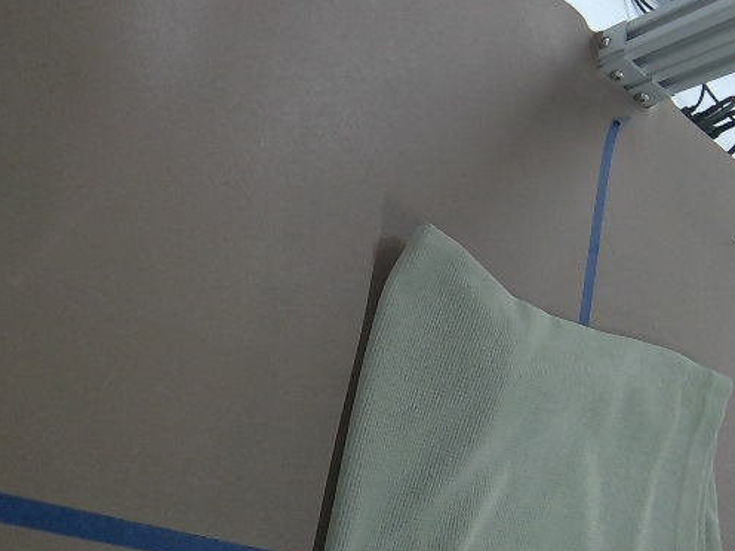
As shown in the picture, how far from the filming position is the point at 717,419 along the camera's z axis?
21.40 inches

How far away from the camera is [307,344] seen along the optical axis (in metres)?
0.338

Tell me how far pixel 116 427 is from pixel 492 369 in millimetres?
217

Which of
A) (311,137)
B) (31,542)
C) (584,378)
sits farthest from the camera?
(584,378)

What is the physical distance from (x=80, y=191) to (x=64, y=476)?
4.50 inches

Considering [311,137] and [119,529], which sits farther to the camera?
[311,137]

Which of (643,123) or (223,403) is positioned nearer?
(223,403)

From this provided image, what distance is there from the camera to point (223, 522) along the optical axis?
0.301 m

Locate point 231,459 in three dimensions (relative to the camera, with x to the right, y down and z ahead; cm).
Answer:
(-6.0, 8.2, 30.7)

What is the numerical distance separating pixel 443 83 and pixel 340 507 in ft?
0.823

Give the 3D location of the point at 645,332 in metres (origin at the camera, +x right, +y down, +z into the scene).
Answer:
(0.201, 0.041, 0.505)

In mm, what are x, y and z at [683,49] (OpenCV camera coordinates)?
(216, -154, 472)

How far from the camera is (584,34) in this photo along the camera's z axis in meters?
0.509

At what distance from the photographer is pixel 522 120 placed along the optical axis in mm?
457

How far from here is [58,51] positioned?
28.6 centimetres

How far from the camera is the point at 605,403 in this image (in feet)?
1.524

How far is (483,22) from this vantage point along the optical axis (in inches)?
17.62

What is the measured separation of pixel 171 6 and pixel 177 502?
0.736 feet

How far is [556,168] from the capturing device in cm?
47.2

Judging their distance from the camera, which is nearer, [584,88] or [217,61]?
[217,61]

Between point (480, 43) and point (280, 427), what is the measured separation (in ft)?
0.904

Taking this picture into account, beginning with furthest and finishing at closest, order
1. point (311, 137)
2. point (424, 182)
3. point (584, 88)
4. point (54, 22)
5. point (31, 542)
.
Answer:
point (584, 88) > point (424, 182) > point (311, 137) > point (54, 22) > point (31, 542)

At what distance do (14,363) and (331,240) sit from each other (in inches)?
6.23
